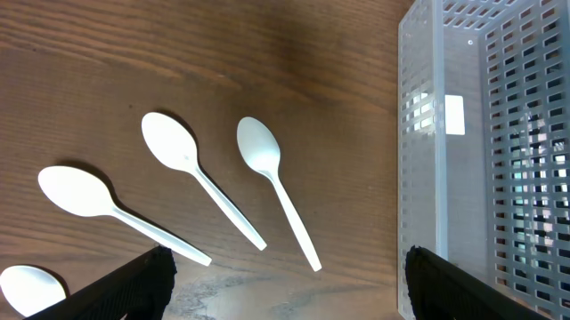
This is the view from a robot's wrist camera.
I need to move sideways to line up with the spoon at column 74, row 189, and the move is 19 centimeters left.
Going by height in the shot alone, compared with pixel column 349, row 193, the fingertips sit lower.
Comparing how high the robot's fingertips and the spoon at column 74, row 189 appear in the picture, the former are lower.
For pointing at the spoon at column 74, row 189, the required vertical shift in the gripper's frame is down.
